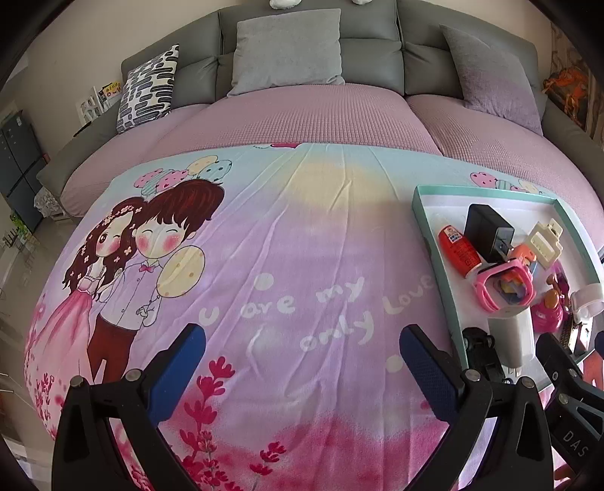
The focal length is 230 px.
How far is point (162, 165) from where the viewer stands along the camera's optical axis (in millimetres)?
387

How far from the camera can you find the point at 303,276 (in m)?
0.209

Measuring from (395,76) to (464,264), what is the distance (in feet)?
2.786

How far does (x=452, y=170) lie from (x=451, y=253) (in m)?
0.177

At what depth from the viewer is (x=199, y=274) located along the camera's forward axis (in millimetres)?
223

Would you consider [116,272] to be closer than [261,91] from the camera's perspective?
Yes

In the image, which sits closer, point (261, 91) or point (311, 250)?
point (311, 250)

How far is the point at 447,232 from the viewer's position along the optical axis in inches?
7.56

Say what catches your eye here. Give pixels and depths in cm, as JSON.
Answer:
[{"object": "tray", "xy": [433, 241], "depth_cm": 18.0}, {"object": "cartoon blanket", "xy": [264, 246], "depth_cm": 23.1}]

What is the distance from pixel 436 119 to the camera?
45.6 cm

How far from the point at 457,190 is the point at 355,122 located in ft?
0.909

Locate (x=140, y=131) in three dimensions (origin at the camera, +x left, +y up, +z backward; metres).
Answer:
(0.661, 0.532, -0.675)

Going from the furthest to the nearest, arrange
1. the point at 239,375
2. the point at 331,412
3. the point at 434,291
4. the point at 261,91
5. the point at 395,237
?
the point at 261,91, the point at 395,237, the point at 434,291, the point at 239,375, the point at 331,412

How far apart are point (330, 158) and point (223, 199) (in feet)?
0.531

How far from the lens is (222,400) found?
15.1 centimetres

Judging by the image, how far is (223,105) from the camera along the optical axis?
1.913 ft

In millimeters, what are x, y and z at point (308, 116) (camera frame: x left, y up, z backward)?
(-16, 309, -428)

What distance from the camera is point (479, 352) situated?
4.83 inches
